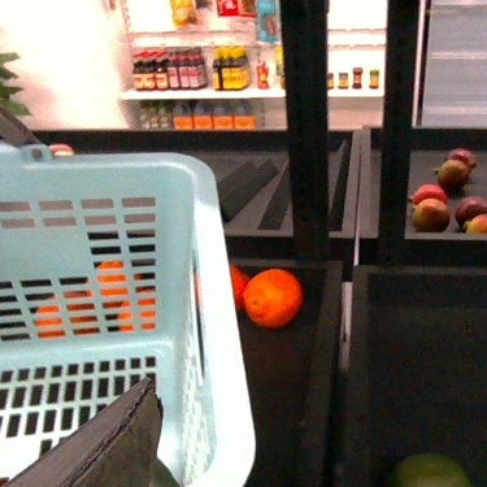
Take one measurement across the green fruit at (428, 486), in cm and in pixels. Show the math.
Physical span ≈ 8.6 cm
Endpoints: (390, 486), (473, 486)
Span in pixels = 473 - 390 = 83 px
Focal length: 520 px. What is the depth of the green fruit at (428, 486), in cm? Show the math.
Distance = focal length · physical span / span in pixels = 520 · 8.6 / 83 = 53.9 cm
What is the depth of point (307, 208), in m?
0.722
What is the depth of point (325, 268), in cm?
72.8
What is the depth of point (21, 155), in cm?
36.6
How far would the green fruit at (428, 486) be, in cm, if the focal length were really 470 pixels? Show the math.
Distance = focal length · physical span / span in pixels = 470 · 8.6 / 83 = 48.7 cm
